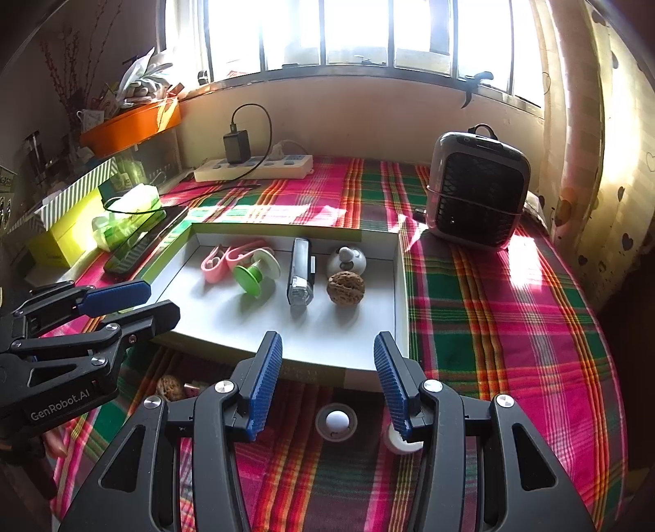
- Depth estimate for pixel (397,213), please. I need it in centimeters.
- 32.9 cm
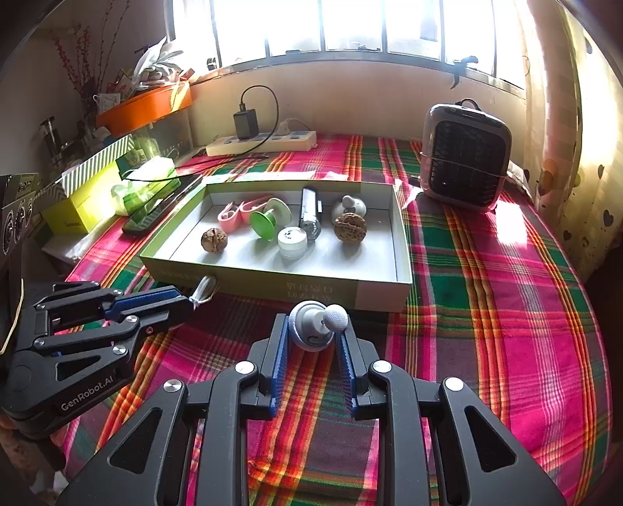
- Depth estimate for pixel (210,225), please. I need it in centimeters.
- 27.5 cm
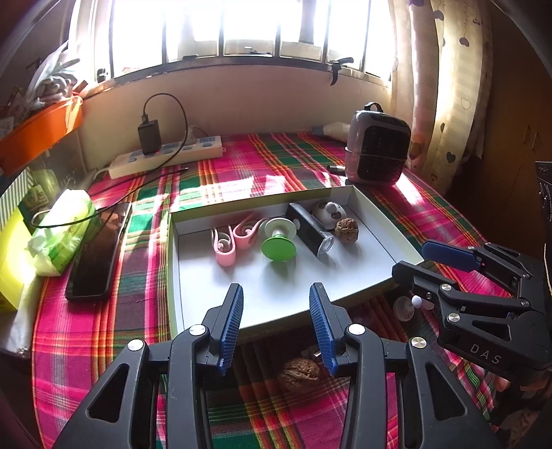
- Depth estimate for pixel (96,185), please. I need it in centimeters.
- 32.4 cm
